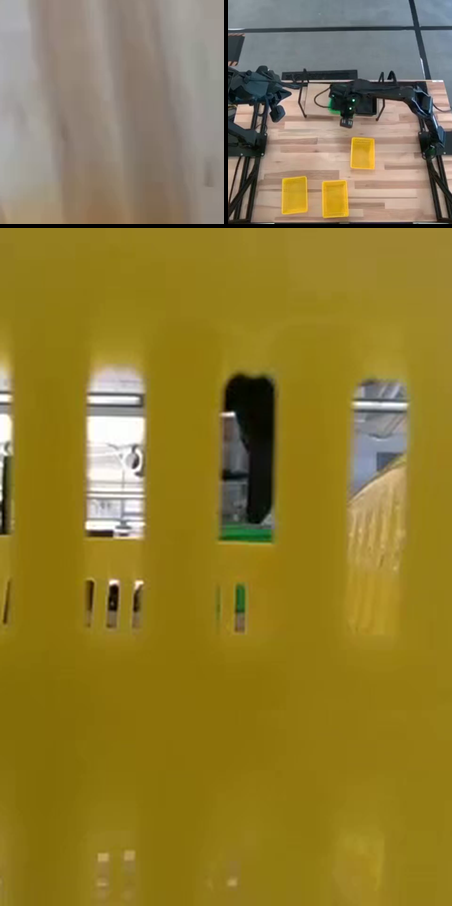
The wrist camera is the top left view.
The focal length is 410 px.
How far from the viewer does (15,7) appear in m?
0.270

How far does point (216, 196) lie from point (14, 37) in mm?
153

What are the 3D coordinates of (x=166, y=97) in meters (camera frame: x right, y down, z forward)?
(0.031, -0.008, 0.234)

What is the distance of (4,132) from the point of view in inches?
11.12

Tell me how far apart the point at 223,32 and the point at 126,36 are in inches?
2.19

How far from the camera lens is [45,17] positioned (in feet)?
0.861

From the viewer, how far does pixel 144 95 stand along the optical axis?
0.240m

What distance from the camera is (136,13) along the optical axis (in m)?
0.237

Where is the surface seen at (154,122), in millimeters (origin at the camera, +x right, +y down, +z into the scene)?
(25, 6, 238)

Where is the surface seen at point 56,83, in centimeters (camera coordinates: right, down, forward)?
(-3.0, -1.7, 26.3)

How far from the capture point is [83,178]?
26.2cm

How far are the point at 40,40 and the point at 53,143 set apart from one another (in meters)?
0.062

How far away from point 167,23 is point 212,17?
0.083 feet

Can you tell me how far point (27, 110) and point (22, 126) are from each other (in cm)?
1.1

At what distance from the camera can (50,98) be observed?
266 millimetres

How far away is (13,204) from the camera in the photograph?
0.285m

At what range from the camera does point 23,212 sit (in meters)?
0.282
